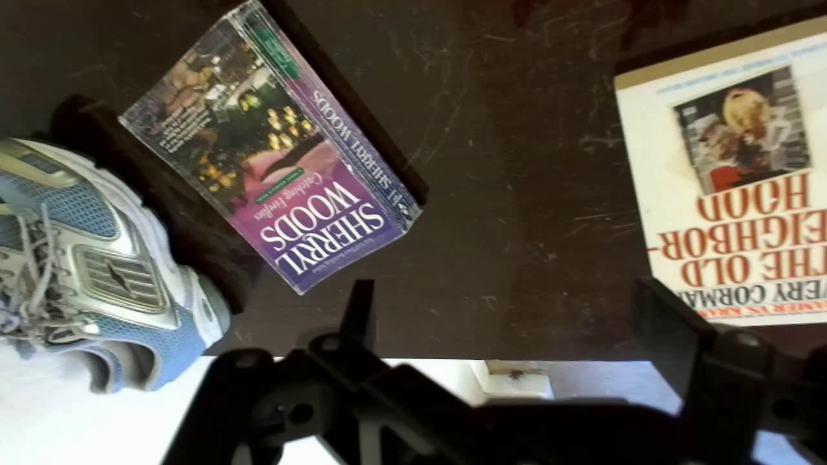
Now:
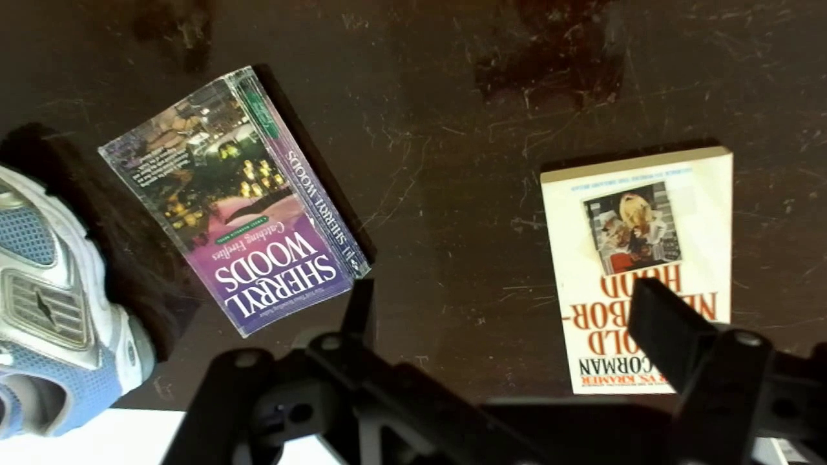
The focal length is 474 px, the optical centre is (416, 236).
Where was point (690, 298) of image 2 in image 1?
[821, 214]
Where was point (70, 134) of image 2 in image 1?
[102, 102]
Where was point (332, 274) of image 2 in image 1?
[380, 222]
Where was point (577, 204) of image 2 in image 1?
[664, 111]
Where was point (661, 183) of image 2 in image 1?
[785, 69]
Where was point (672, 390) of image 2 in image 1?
[791, 320]
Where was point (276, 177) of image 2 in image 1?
[304, 123]
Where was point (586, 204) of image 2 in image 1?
[677, 109]
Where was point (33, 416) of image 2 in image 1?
[132, 373]
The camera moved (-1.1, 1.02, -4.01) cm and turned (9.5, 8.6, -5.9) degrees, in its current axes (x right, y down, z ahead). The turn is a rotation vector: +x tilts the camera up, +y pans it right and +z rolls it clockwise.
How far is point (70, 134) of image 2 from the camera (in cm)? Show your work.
In image 1: (102, 102)
Lens distortion: small
With the camera's turn undone = (102, 102) rotated by (-9.5, -8.6, 5.9) degrees = (17, 136)
Disparity in x = 17 − 70 = -53 px
Pixels from centre = 17 − 416 = -399 px
Depth = (focal length × move right − pixels from centre × move ahead) / disparity = (474 × (-1.1) − (-399) × (-4.01)) / (-53) = (-521.4 − 1599.99) / (-53) = -2121.39 / (-53) = 40.0 cm
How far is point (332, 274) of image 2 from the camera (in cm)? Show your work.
In image 1: (380, 222)
Lens distortion: small
With the camera's turn undone = (380, 222) rotated by (-9.5, -8.6, 5.9) degrees = (304, 294)
Disparity in x = 304 − 332 = -28 px
Pixels from centre = 304 − 416 = -112 px
Depth = (focal length × move right − pixels from centre × move ahead) / disparity = (474 × (-1.1) − (-112) × (-4.01)) / (-28) = (-521.4 − 449.12) / (-28) = -970.52 / (-28) = 34.7 cm
